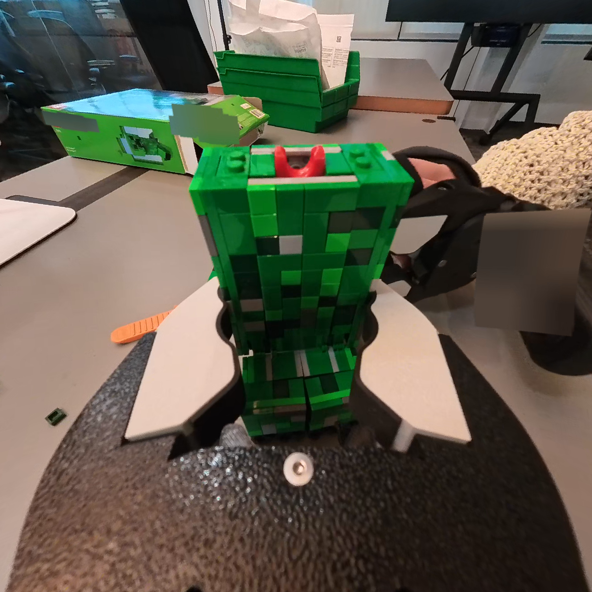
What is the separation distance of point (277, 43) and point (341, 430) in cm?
68.2

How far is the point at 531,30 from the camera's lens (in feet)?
7.692

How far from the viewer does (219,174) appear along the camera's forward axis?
0.249ft

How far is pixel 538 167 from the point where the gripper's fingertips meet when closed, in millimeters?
235

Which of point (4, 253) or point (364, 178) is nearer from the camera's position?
point (364, 178)

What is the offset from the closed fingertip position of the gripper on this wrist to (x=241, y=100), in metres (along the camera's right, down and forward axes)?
(-0.110, -0.382, 0.351)

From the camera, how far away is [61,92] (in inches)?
97.09

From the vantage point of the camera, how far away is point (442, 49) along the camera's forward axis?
2851 mm

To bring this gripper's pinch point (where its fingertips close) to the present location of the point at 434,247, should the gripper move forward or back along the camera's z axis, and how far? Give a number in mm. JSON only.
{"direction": "forward", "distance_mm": 25}

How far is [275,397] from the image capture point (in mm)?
124

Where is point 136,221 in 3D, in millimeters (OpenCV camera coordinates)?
(-209, -97, 324)

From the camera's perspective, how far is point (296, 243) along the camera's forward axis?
86 millimetres

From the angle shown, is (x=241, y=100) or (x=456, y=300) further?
(x=241, y=100)

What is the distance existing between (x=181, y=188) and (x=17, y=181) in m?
0.275

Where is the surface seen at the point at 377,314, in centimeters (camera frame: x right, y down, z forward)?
(3.2, 0.7, 9.8)

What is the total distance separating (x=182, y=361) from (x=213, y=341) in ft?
0.038

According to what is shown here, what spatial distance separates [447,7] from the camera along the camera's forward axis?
1.840 meters

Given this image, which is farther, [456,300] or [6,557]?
[456,300]

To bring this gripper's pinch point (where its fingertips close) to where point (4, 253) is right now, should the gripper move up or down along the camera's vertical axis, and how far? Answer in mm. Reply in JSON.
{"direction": "up", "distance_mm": 38}

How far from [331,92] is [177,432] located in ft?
2.254

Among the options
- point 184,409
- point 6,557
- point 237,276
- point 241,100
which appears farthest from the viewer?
point 241,100

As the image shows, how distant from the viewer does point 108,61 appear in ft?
8.711

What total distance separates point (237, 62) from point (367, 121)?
1.124ft

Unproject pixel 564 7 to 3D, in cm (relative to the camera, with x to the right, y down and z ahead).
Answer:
(182.5, -196.4, 168.9)

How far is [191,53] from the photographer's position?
3.925 ft

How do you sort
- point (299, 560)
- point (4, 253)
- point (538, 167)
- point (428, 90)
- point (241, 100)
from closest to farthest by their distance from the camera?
point (299, 560)
point (538, 167)
point (4, 253)
point (241, 100)
point (428, 90)

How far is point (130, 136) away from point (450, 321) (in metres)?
0.523
